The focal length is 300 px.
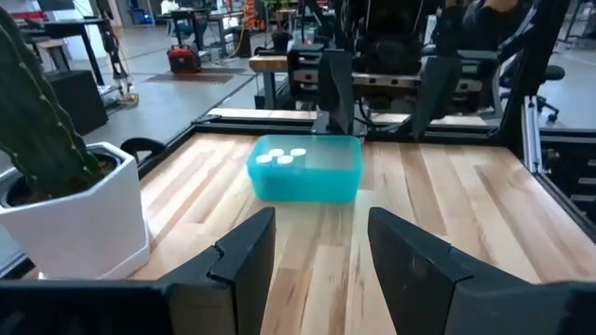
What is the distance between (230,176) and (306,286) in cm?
29.7

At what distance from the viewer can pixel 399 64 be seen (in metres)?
0.253

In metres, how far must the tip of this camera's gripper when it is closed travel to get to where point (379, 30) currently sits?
0.215

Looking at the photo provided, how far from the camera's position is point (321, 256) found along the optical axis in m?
0.398

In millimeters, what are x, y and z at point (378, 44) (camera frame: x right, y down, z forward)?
(67, -108, 257)

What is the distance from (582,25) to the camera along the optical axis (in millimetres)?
4830

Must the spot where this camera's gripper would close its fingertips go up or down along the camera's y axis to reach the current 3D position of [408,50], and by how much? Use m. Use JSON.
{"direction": "up", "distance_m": 0.120}

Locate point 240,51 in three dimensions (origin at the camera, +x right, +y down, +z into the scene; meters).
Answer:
(-1.061, -2.126, 5.393)

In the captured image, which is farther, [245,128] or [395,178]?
[245,128]

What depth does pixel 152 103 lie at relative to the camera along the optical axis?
3.730 m

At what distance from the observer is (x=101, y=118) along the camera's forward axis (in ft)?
10.555

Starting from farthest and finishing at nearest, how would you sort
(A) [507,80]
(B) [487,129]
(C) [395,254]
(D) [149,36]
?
(D) [149,36] → (B) [487,129] → (A) [507,80] → (C) [395,254]

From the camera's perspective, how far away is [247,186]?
21.66 inches

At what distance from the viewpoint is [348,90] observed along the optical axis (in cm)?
25.7

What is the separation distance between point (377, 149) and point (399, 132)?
68 millimetres

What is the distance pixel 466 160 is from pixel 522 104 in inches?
6.13

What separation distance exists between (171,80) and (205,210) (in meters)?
4.836

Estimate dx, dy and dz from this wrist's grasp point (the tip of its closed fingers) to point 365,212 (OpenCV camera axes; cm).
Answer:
(9.3, 4.8, 36.4)

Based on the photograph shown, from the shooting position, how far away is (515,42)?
55.6 centimetres

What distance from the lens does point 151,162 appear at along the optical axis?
61.9 centimetres

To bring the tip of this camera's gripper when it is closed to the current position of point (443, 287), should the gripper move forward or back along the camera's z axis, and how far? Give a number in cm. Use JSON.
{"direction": "back", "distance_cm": 4.7}

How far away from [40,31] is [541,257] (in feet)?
14.555

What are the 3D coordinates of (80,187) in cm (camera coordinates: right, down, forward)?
(-24.3, 1.9, 33.1)

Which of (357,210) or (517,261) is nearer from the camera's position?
(517,261)

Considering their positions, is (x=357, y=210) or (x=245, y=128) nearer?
(x=357, y=210)

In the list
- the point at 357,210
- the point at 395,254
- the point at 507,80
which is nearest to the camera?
the point at 395,254

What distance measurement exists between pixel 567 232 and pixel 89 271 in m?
0.622
